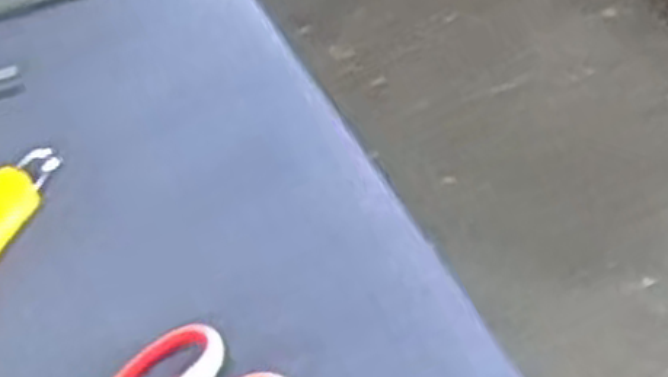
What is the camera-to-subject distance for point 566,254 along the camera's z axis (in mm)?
1520

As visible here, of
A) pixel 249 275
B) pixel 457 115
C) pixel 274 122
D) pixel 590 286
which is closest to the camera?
pixel 249 275

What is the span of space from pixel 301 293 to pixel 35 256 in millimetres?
152

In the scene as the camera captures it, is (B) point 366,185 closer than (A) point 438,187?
Yes

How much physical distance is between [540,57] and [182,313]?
117.9 cm

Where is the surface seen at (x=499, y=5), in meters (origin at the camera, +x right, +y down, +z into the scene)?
(0.249, -0.276, 1.793)

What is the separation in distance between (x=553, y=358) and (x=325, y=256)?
0.829 m

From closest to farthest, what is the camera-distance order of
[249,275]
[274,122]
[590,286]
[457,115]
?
[249,275] → [274,122] → [590,286] → [457,115]

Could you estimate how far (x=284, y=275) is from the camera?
0.650 m

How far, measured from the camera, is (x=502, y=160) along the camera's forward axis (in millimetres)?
1614

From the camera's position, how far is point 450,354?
618mm

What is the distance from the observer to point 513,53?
1.726 metres

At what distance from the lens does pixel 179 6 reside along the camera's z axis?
778 millimetres

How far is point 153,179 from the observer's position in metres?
0.697

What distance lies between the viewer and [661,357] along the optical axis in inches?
56.65

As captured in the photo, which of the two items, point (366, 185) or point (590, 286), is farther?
point (590, 286)

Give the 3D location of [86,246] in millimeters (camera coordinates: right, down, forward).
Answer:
(-141, 33, 653)

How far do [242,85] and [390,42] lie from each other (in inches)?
41.63

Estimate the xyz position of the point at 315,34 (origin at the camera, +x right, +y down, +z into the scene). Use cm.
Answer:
(-3.0, -23.6, 180.4)

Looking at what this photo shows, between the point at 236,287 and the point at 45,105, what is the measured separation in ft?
0.579

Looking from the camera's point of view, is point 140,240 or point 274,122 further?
point 274,122

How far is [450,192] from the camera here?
5.153 ft

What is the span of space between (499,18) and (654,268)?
47.6cm
